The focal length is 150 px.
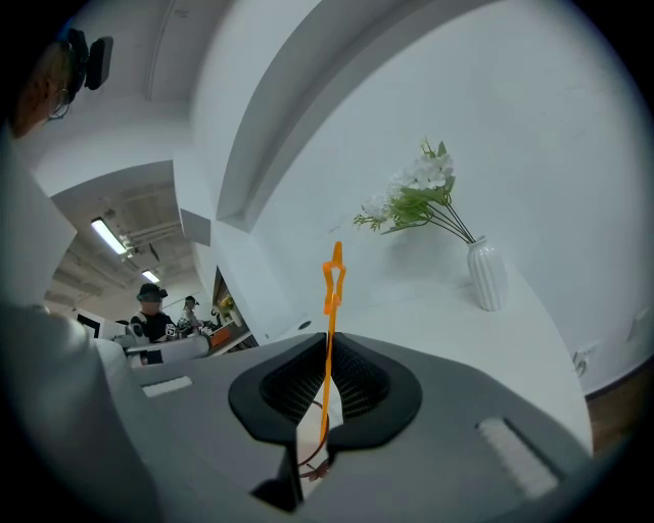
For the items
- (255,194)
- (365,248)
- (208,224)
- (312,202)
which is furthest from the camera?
(208,224)

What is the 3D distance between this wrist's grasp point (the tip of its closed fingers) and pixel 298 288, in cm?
63.0

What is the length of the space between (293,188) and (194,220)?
2.342ft

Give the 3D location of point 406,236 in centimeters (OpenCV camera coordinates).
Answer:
(18.8, -5.1, 34.5)

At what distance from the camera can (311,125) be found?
1.275 ft

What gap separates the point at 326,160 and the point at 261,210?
17.75 inches

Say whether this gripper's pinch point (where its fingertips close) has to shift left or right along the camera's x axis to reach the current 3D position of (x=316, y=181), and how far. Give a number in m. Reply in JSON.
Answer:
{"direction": "left", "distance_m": 0.030}

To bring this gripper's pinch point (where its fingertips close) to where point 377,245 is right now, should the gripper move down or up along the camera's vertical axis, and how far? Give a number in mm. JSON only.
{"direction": "up", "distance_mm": 85}

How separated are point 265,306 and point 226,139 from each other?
80.4 centimetres

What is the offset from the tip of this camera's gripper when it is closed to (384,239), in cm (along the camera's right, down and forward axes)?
(15.4, -10.0, 27.7)

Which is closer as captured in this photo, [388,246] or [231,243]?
[388,246]

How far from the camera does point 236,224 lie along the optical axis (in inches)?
33.05

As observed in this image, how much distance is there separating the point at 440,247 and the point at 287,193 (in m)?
0.53

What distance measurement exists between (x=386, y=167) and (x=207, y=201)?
0.98 meters

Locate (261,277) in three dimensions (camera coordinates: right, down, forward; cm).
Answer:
(-38.1, 11.3, 83.2)

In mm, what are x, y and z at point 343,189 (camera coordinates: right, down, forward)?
(44, -189, 406)

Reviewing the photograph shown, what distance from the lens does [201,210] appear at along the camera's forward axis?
72.6 cm

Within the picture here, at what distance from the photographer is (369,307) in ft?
1.59

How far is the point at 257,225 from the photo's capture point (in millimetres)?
784

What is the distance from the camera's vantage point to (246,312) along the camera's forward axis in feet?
2.75

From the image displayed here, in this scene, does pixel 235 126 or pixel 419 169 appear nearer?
pixel 419 169

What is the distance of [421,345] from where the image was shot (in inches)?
8.91

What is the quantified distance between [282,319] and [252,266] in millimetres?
346

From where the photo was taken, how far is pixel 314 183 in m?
0.46

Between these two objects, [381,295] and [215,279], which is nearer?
[381,295]

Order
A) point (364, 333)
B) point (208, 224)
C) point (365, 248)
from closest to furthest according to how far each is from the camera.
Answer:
point (364, 333)
point (365, 248)
point (208, 224)

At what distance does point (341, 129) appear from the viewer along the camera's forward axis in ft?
1.12
